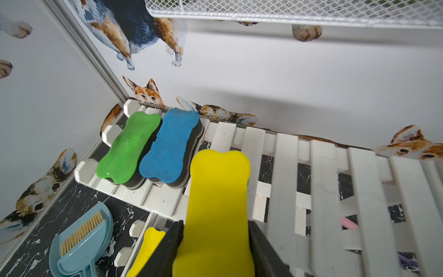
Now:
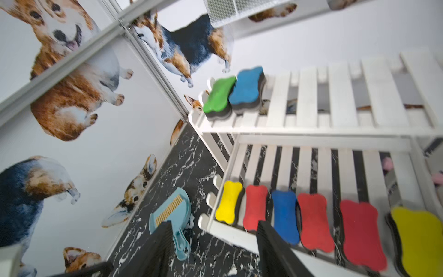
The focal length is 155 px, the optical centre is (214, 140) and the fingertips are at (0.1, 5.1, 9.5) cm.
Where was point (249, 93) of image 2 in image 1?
[170, 167]
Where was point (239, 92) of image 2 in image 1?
[157, 157]
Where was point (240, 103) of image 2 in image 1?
[154, 177]
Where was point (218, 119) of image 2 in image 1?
[124, 186]
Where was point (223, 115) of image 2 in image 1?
[129, 184]
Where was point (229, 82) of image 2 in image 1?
[150, 127]
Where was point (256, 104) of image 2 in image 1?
[178, 182]
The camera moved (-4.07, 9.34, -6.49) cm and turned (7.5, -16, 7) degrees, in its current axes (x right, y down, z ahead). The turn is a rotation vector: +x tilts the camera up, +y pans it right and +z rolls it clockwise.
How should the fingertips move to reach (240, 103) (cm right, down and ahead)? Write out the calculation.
Same point in image 1: (154, 177)
Lens distortion: small
With the camera's turn undone = (154, 177) rotated by (-7.5, 16, -7) degrees = (204, 201)
Shift in y = 201 - 103 = 98 px
Pixels from centre = 201 - 140 = 61 px
Depth = (focal length · move down - pixels from centre · move ahead) / shift = (155 · 9.34 - 61 · (-6.49)) / 98 = (1447.7 - (-395.89)) / 98 = 1843.59 / 98 = 18.8 cm
Right of the camera ≈ 3.1 cm
Down from the camera ≈ -4.2 cm
From the fingertips = (right, down, depth) - fingertips = (3.1, -4.2, 18.8) - (0.1, 5.1, 9.5) = (3.0, -9.3, 9.3) cm
Between the fingers? no
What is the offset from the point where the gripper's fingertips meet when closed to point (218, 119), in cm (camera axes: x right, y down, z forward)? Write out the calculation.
Same point in image 1: (124, 186)
Lens distortion: small
With the camera's turn undone = (124, 186) rotated by (-7.5, 16, -7) degrees = (179, 210)
Shift in y = 210 - 119 = 91 px
Pixels from centre = 210 - 140 = 70 px
Depth = (focal length · move down - pixels from centre · move ahead) / shift = (155 · 9.34 - 70 · (-6.49)) / 91 = (1447.7 - (-454.3)) / 91 = 1902 / 91 = 20.9 cm
Right of the camera ≈ 0.5 cm
Down from the camera ≈ -2.6 cm
From the fingertips = (right, down, depth) - fingertips = (0.5, -2.6, 20.9) - (0.1, 5.1, 9.5) = (0.4, -7.7, 11.4) cm
Between the fingers? no
